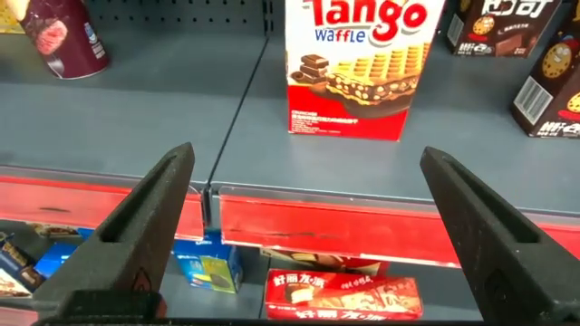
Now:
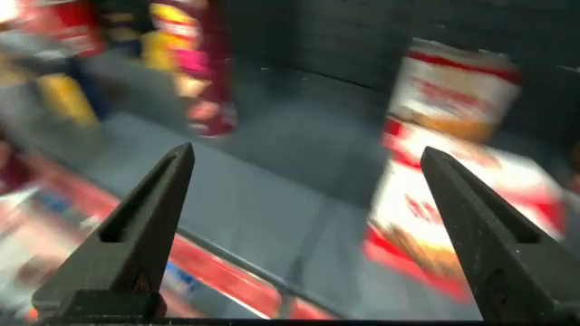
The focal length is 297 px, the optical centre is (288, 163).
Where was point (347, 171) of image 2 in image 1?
[254, 74]
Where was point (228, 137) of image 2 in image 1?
[103, 74]
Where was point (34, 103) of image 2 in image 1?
out of view
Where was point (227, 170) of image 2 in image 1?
[108, 104]
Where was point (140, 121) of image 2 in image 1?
out of view
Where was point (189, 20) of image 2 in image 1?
out of view
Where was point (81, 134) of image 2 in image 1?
out of view
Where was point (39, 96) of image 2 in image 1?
out of view
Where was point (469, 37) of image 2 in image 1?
out of view
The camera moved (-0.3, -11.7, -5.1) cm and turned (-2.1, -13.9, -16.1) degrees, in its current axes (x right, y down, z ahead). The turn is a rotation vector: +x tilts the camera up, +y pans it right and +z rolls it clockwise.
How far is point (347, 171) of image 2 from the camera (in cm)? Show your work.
Same point in image 1: (254, 74)
Lens distortion: small
Corrected for the turn = (254, 74) rotated by (2.1, 13.9, 16.1) degrees = (354, 65)
Disparity in y = 65 - 171 = -106 px
Pixels from centre = 65 - 163 = -98 px
Depth = (focal length · move down - pixels from centre · move ahead) / disparity = (297 · (-11.7) - (-98) · (-5.1)) / (-106) = (-3474.9 - 499.8) / (-106) = -3974.7 / (-106) = 37.5 cm
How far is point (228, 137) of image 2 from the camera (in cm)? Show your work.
Same point in image 1: (103, 74)
Lens distortion: small
Corrected for the turn = (103, 74) rotated by (2.1, 13.9, 16.1) degrees = (218, 37)
Disparity in y = 37 - 137 = -100 px
Pixels from centre = 37 - 163 = -126 px
Depth = (focal length · move down - pixels from centre · move ahead) / disparity = (297 · (-11.7) - (-126) · (-5.1)) / (-100) = (-3474.9 - 642.6) / (-100) = -4117.5 / (-100) = 41.2 cm
